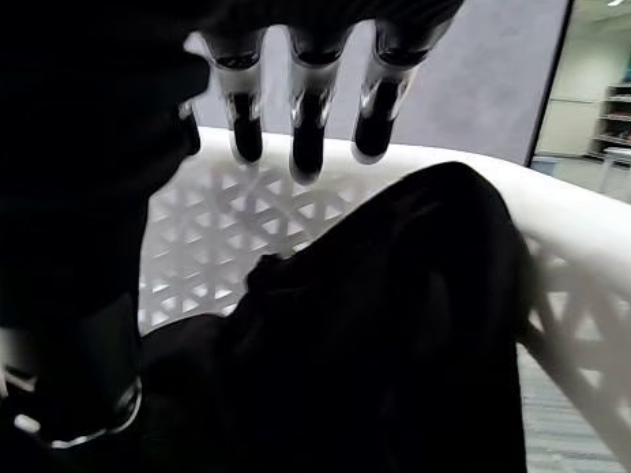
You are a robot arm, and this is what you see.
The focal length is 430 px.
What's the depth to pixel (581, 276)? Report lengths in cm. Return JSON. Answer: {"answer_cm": 10.8}
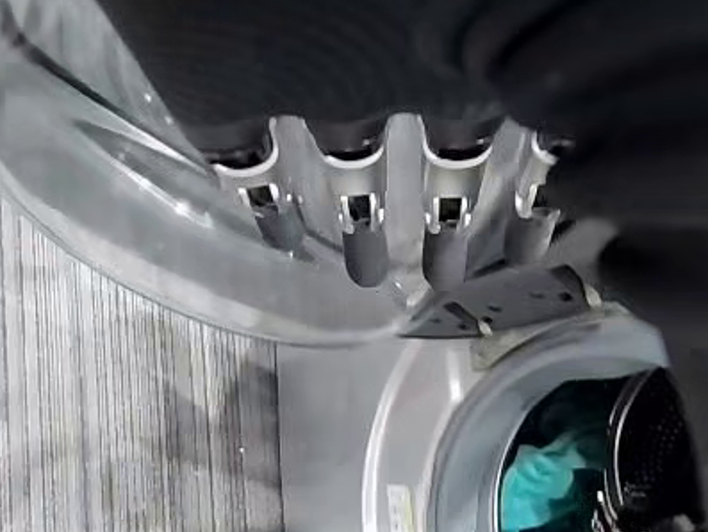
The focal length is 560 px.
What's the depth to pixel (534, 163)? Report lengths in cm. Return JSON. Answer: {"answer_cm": 12.5}
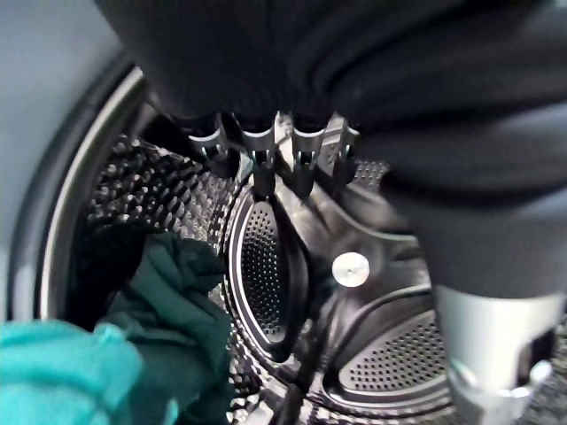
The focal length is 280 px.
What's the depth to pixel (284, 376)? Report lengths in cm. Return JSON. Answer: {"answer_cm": 54.3}
